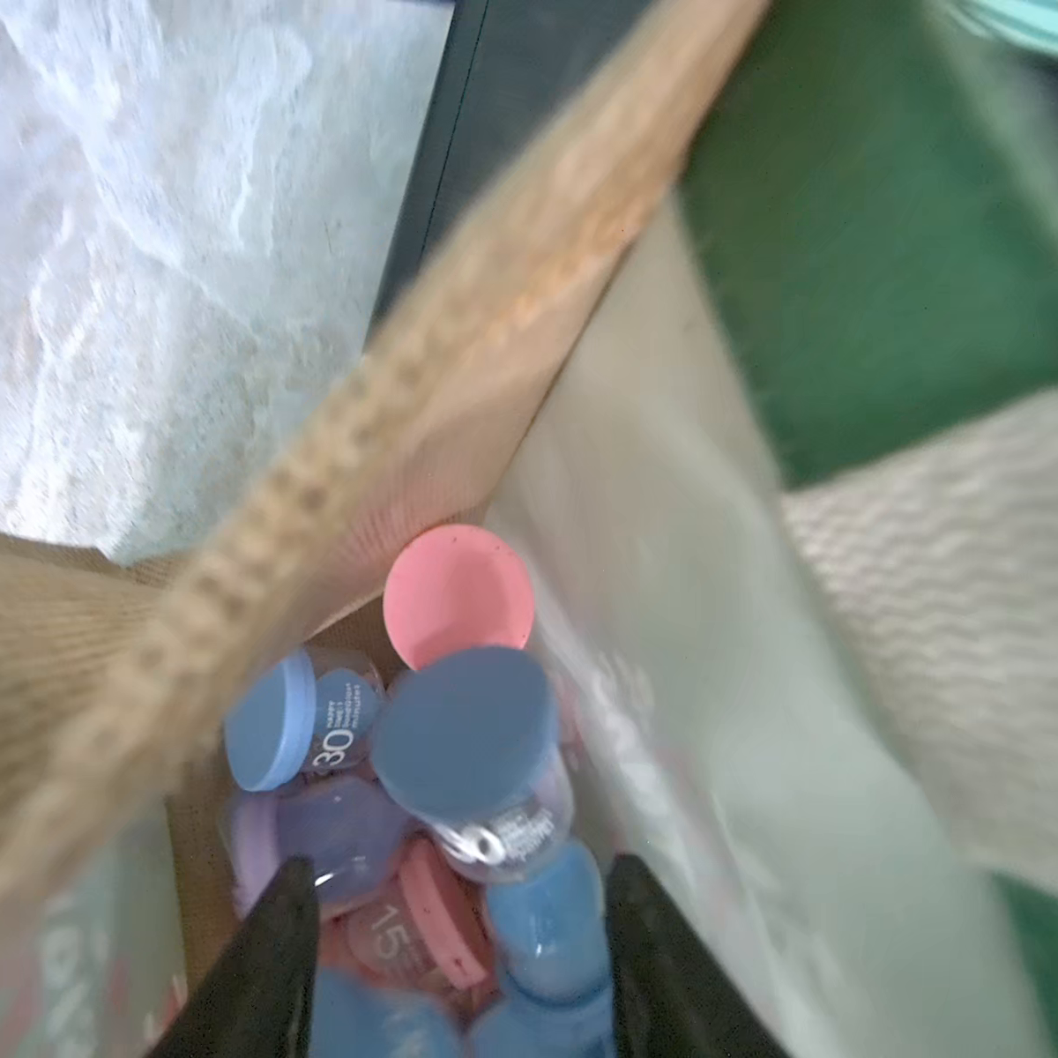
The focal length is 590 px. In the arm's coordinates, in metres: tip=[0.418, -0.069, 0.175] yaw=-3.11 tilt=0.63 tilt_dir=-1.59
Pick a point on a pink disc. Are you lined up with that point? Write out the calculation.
Pink disc: at (456, 592)
Spot straight below the gripper: (446, 727)
Offset right in the image ≈ 0.001 m
Offset up in the image ≈ 0.047 m
Image right, in the arm's axes = (cos(yaw), sin(yaw)) = (cos(-3.11), sin(-3.11)) = (-1.000, -0.032)
Image up, in the arm's axes = (-sin(yaw), cos(yaw)) = (0.032, -1.000)
Move = offset right · image right + offset up · image up = 0.001 · (-1.000, -0.032) + 0.047 · (0.032, -1.000) = (0.001, -0.047) m
Goal = tip + move = (0.418, -0.069) + (0.001, -0.047) = (0.419, -0.116) m
Distance to move = √(0.001² + (-0.047)²) = 0.047 m
Lined up (within 0.02 m)? 0.047 ≥ 0.02, so no
